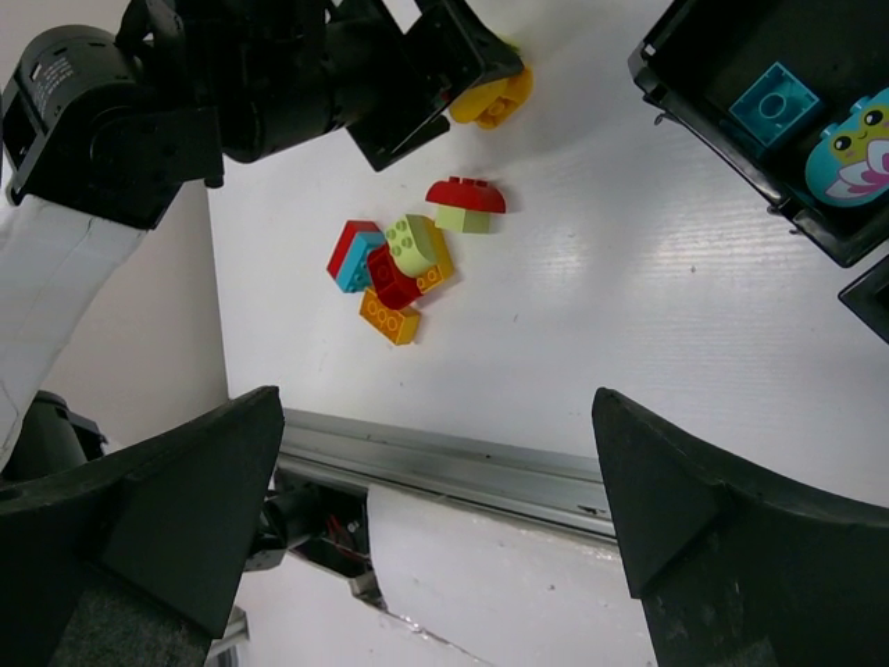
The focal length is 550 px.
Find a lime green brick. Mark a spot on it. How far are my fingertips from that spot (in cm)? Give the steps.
Where the fingertips would meet: pixel (435, 399), depth ≈ 14.9 cm
Lime green brick: pixel (409, 236), depth ≈ 46.9 cm
Ahead = object depth - fingertip depth = 46.9 - 14.9 = 32.0 cm
Right of the fingertips ≈ -3.5 cm
Down from the fingertips ≈ -9.8 cm
Distance = √(ahead² + right² + down²) = √(32.0² + (-3.5)² + (-9.8)²) = 33.6 cm
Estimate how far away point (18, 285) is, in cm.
25.2
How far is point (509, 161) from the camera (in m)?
0.44
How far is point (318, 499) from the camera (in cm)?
65.5
